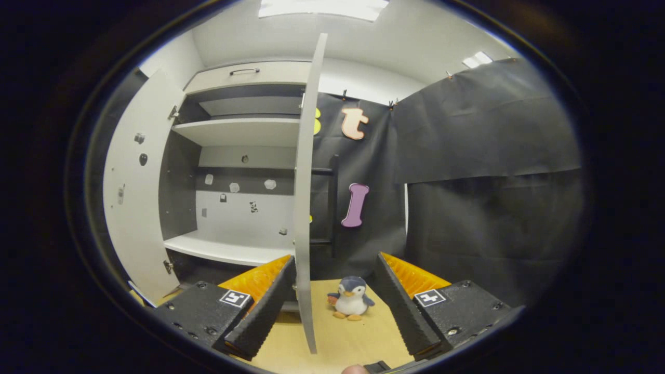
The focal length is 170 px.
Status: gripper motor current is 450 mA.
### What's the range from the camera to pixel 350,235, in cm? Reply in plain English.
Pixel 350,235 sits about 105.5 cm away.

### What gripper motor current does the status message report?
450 mA

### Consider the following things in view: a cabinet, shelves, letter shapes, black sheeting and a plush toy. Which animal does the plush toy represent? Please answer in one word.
Penguin

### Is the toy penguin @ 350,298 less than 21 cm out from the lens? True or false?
False

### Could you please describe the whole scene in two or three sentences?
A wide-angle view shows a light-coloured cabinet with its doors open and mostly empty shelves inside. To the right, black sheeting covers the background, with colourful letter shapes in front of it. In the foreground, the two jaws of a gripper with orange parts are on either side of a plush penguin on a wooden surface.

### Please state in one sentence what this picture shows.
The picture shows a gripper in front of an open cabinet, with a plush penguin on a wooden surface between its jaws.

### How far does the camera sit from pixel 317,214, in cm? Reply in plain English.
It's 100.2 cm away.

